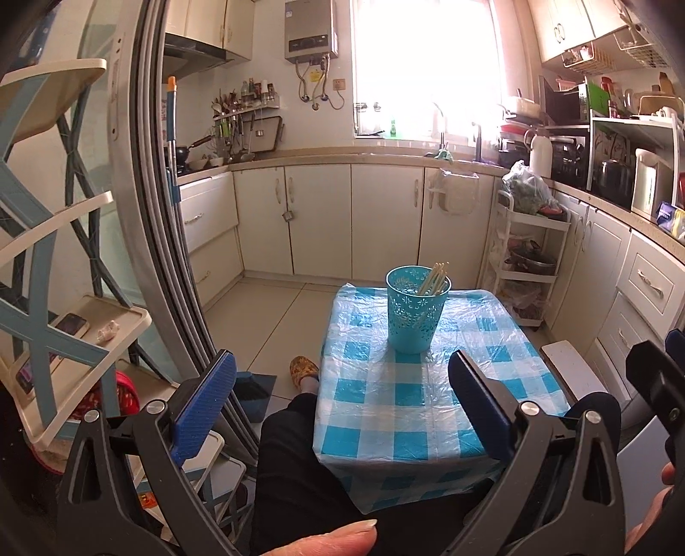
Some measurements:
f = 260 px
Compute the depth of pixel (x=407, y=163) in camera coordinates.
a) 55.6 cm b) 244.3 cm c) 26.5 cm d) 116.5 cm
d
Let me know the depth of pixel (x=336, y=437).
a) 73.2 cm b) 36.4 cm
b
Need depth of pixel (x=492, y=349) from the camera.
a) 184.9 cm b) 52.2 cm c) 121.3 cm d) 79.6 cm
b
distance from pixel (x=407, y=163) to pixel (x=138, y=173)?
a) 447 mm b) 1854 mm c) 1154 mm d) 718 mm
c
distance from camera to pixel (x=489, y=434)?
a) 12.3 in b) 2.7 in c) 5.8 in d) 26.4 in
b
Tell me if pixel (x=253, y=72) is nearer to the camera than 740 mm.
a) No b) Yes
a
